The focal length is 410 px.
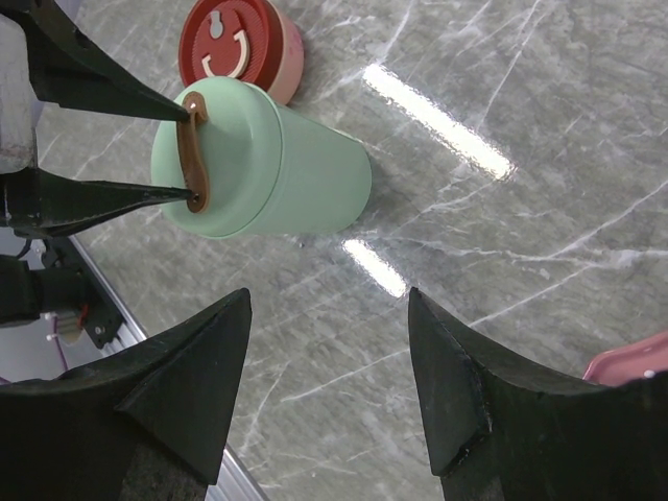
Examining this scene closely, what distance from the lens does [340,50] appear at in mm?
400

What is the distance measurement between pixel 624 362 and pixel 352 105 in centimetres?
31.1

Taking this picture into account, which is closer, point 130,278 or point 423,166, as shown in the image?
point 423,166

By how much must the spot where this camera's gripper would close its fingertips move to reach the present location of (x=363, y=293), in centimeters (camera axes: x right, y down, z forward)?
(2.7, 2.6, 25.1)

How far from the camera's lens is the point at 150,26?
1.720 feet

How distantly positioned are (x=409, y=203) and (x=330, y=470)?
287mm

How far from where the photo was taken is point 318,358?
426mm

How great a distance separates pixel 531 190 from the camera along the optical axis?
0.33 meters

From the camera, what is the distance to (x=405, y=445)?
1.267ft

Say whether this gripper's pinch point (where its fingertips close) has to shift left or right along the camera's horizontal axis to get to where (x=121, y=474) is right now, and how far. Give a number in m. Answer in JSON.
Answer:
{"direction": "left", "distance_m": 0.032}

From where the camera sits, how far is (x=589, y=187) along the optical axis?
309mm

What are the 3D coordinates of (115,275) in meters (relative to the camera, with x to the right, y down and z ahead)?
(-0.321, 0.038, 0.578)

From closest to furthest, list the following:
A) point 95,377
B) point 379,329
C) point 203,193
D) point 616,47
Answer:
point 95,377, point 203,193, point 616,47, point 379,329

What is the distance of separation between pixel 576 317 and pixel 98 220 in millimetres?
335

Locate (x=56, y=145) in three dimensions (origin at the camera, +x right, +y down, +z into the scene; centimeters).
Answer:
(-44.5, -16.1, 63.4)

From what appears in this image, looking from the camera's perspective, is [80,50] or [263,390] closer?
[80,50]

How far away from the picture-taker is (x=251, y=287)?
464 mm

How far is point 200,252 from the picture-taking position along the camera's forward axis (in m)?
0.50

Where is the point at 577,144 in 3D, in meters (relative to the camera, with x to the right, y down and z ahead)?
(0.181, -0.079, 0.311)

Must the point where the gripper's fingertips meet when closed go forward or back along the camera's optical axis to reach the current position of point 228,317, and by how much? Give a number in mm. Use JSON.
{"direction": "back", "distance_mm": 29}

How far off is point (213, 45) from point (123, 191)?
0.25 m

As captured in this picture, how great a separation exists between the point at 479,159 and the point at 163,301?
0.42 m

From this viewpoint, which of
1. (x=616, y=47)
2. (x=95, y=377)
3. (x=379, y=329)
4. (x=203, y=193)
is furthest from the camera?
(x=379, y=329)

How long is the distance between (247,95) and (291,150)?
0.04m

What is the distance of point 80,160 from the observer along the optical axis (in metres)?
0.61

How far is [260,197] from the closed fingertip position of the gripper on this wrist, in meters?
0.13

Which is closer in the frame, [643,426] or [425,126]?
[643,426]
